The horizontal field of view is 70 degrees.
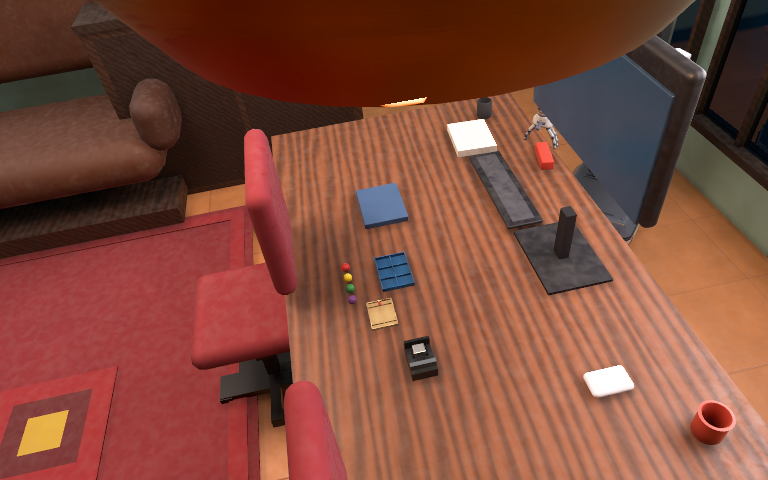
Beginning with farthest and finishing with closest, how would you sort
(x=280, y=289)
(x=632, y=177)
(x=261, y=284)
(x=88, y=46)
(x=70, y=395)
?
(x=88, y=46), (x=70, y=395), (x=261, y=284), (x=280, y=289), (x=632, y=177)

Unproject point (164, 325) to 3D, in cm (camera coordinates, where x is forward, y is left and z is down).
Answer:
(311.7, 125.3, 48.8)

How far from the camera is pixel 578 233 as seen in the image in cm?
227.8

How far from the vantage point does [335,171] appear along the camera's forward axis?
277.8 centimetres

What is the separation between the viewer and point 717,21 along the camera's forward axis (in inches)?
121.88

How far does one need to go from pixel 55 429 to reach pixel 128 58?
212.2 cm

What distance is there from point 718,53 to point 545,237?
1.70 meters

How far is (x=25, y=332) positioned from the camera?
3178mm

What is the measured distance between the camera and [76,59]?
357.9 cm

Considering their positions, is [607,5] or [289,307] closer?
[607,5]

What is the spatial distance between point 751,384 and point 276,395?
224.4 centimetres

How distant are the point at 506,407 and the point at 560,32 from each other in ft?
5.21

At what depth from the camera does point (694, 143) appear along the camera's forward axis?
137.56 inches

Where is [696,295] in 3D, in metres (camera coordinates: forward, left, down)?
(2.943, -1.684, 0.299)

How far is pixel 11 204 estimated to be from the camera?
337.8cm

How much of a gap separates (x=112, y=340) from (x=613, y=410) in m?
2.63

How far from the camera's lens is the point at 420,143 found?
288.9 centimetres

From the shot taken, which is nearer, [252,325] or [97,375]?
[252,325]

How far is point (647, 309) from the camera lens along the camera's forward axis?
6.509ft

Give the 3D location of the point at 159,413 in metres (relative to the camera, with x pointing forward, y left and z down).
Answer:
(2.708, 1.113, 0.860)

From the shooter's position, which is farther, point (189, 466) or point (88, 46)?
point (88, 46)

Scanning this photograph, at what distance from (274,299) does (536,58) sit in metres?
2.16

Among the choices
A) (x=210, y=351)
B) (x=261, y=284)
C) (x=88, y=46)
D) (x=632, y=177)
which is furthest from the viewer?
(x=88, y=46)
